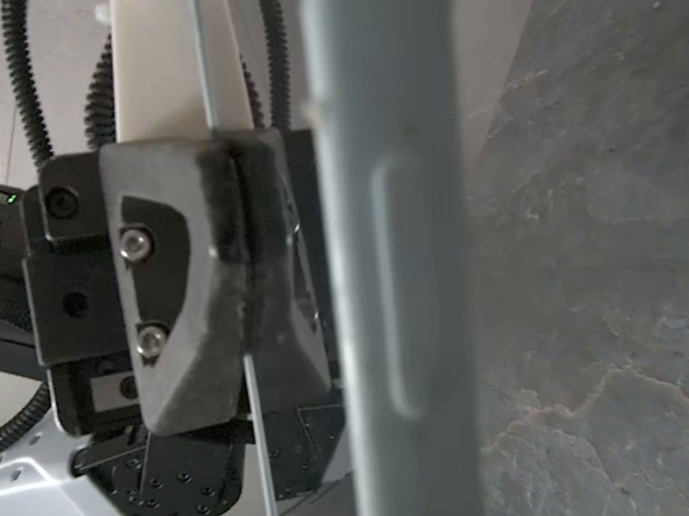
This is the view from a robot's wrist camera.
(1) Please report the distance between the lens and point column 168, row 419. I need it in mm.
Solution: 129 mm
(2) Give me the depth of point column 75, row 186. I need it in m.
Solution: 0.148 m
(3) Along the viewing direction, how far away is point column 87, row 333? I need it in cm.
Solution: 15.0 cm
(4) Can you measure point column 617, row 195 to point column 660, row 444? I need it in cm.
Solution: 14.7 cm
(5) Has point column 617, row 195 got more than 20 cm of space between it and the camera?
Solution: yes
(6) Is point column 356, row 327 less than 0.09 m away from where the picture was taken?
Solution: yes
